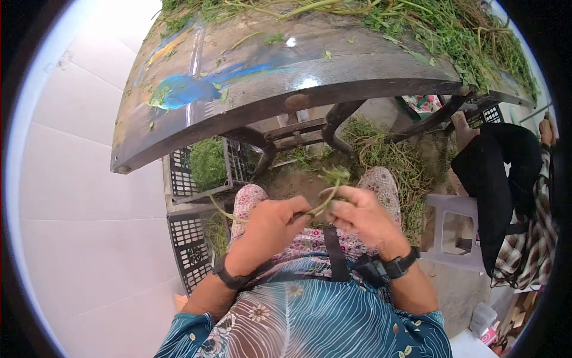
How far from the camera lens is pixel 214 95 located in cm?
19.9

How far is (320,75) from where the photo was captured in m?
0.18

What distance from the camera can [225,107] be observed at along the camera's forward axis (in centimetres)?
19.3

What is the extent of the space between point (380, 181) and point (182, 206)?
114.3 cm

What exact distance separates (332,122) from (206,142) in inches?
26.96

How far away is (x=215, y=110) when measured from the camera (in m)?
0.20

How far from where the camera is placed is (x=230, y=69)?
0.20 m

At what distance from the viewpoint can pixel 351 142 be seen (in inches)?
35.82

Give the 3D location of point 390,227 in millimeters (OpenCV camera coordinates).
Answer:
(145, 58, 217)

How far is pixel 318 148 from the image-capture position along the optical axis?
36.71 inches

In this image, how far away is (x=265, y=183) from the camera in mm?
950

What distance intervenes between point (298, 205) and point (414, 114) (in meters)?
1.19

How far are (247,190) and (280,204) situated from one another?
33.2 centimetres

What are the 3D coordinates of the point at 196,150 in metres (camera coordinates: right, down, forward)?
(-0.484, -0.184, 0.902)

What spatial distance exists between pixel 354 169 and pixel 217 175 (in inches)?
26.69

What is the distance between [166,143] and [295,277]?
0.29m

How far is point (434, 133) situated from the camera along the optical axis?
0.79 m

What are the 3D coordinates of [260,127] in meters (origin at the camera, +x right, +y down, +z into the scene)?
(-0.138, -0.324, 0.997)
